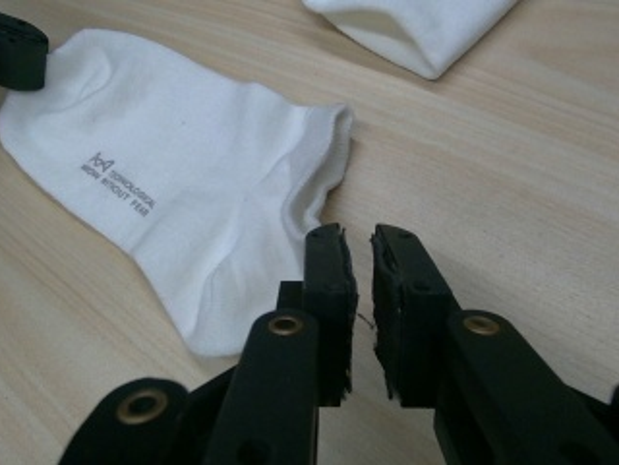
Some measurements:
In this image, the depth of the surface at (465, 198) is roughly 13.4cm.
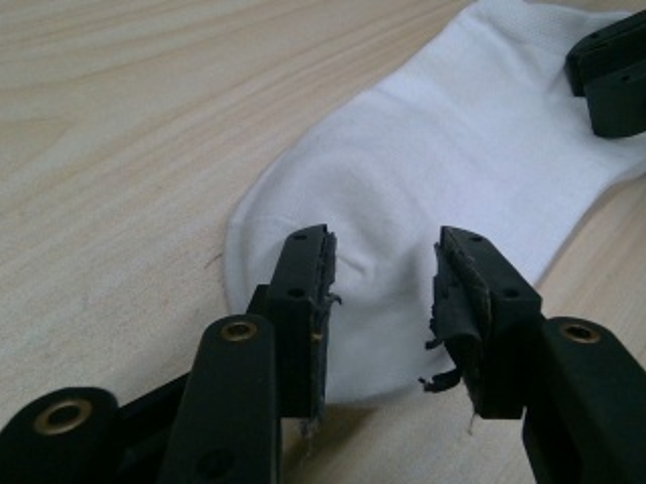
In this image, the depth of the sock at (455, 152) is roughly 14.0cm.
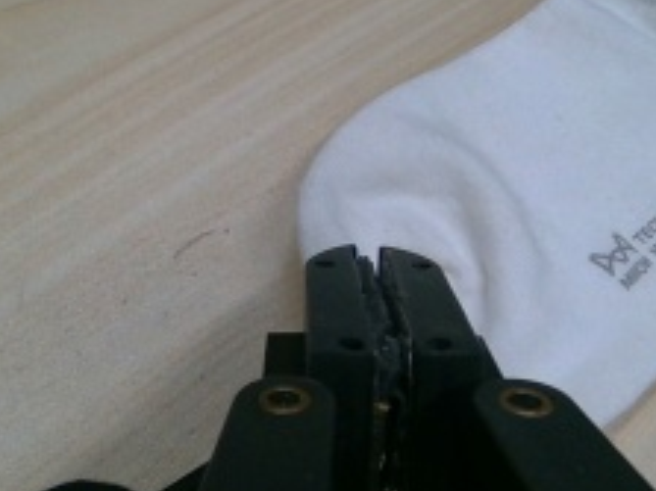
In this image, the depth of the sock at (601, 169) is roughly 15.1cm.
